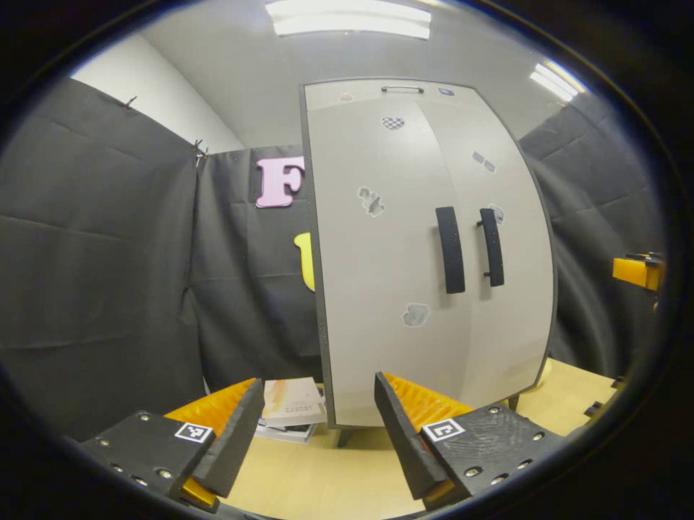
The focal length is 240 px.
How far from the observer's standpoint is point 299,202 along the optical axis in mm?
1083

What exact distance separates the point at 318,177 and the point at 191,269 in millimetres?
868

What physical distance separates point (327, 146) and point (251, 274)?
2.470 feet

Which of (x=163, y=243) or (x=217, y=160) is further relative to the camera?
(x=217, y=160)

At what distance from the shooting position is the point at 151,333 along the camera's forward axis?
60.4 centimetres

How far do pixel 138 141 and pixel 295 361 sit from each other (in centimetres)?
138.9

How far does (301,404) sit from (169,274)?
795 mm

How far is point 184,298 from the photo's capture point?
33.30 inches

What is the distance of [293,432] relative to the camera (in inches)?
21.03

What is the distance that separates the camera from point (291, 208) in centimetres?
107.3

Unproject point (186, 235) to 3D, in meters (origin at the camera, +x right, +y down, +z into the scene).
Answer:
(-0.769, -0.145, 0.922)

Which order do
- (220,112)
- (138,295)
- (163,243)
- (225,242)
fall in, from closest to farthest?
(138,295)
(163,243)
(225,242)
(220,112)

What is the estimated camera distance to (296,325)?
3.230 feet

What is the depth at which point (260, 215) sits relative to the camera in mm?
1041

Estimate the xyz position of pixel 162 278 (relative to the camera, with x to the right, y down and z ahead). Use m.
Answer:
(-0.753, 0.084, 0.727)

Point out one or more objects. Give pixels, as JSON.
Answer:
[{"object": "grey shoe cabinet", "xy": [427, 253]}, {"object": "table", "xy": [311, 477]}]

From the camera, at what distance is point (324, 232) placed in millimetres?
444

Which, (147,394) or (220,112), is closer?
(147,394)
